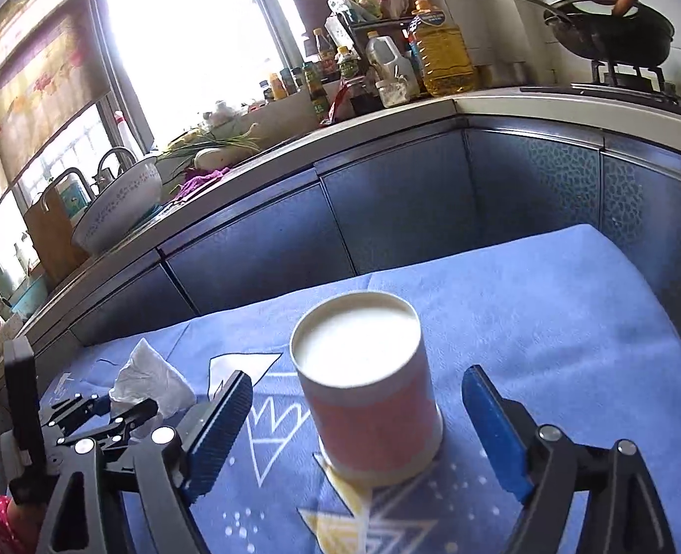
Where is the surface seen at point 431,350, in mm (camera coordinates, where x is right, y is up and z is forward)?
(61, -49, 194)

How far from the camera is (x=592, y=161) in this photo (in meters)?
0.340

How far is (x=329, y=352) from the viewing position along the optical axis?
11.1 centimetres

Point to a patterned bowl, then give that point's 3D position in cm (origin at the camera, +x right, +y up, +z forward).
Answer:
(120, 203), at (-53.9, 18.5, 58.4)

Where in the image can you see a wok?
[610,25]

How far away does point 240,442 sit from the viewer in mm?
186

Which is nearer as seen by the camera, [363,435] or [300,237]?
[363,435]

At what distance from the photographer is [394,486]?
127 millimetres

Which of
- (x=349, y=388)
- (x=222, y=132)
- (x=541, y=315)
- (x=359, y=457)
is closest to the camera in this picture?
(x=349, y=388)

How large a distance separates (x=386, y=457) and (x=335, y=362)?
0.055 meters

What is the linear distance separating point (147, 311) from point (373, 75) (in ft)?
3.135

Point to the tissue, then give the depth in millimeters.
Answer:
(150, 381), 210 millimeters

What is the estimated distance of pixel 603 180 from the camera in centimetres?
33.4

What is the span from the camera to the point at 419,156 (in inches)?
25.87

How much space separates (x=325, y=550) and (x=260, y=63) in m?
1.319

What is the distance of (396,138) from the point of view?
625 mm

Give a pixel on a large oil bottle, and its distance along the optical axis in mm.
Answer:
[439,49], 696 mm

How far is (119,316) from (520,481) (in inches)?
31.24

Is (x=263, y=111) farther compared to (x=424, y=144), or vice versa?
(x=263, y=111)

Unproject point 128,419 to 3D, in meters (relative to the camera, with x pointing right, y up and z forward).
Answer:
(-0.179, -0.115, 0.187)

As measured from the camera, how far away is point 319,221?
0.658 m
